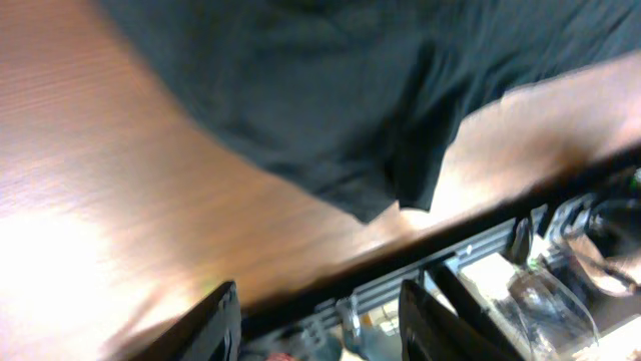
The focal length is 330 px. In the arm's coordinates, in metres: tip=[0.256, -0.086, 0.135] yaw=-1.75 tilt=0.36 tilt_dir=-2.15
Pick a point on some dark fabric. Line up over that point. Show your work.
Dark fabric: at (335, 85)
Spot straight below the gripper: (247, 112)
Error right in the image ≈ 0.061 m
Error up in the image ≈ 0.012 m
Image right, in the arm's axes = (cos(yaw), sin(yaw)) = (cos(-1.75), sin(-1.75)) = (-0.178, -0.984)
Image up, in the arm's axes = (-sin(yaw), cos(yaw)) = (0.984, -0.178)
Move = error right × image right + error up × image up = 0.061 × (-0.178, -0.984) + 0.012 × (0.984, -0.178) = (0.001, -0.062) m
New position = tip + move = (0.256, -0.086) + (0.001, -0.062) = (0.257, -0.148) m
Length of the move = √(0.001² + (-0.062)²) = 0.062 m
Already lined up (within 0.02 m)? 0.062 ≥ 0.02, so no
